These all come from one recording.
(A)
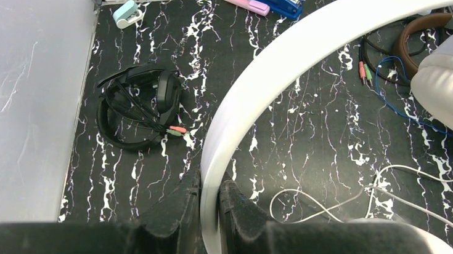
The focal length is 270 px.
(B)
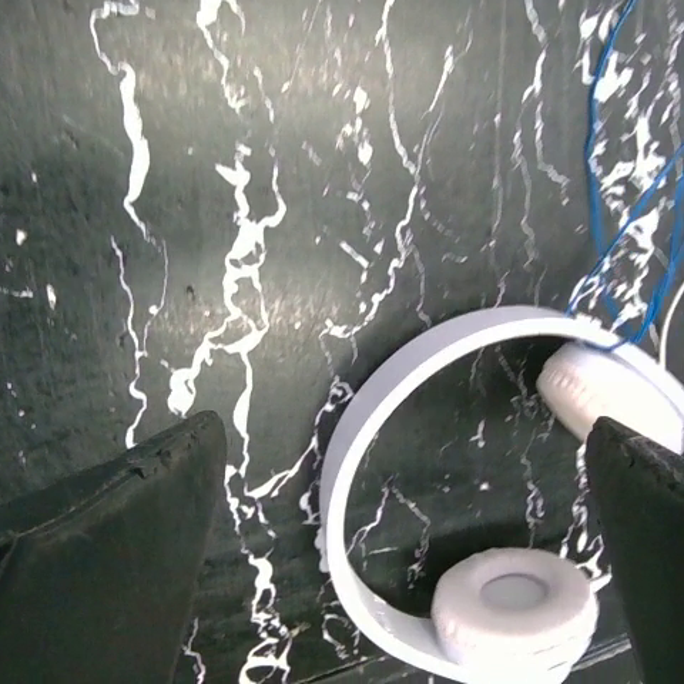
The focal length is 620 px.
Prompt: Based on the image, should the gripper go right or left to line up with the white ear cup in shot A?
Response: Right.

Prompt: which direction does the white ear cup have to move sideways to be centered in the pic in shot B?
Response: Left.

